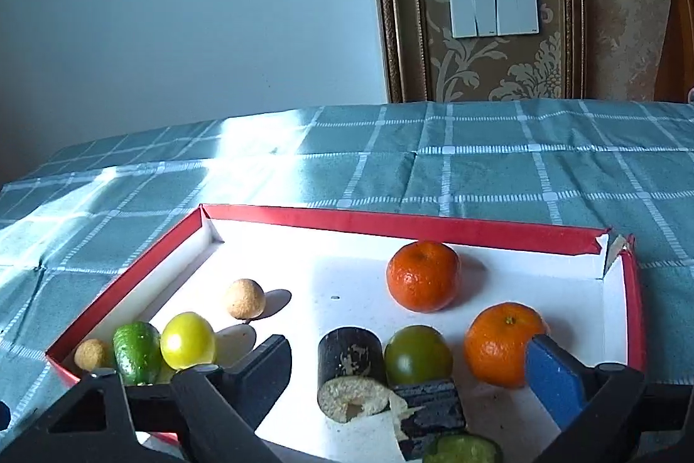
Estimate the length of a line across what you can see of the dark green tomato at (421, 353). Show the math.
True size ≈ 3.1 cm
Opposite edges: (384, 359), (449, 349)
Size in the image = √((449 - 384)² + (359 - 349)²) = 66 px
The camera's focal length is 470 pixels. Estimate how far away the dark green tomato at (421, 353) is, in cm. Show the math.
Distance = focal length × true size / size in the image = 470 × 3.1 / 66 = 22.1 cm
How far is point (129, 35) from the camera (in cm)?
75.9
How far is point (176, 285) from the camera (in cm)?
32.2
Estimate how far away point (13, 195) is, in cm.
54.5
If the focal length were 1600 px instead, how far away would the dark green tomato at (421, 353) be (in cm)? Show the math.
Distance = focal length × true size / size in the image = 1600 × 3.1 / 66 = 75.2 cm
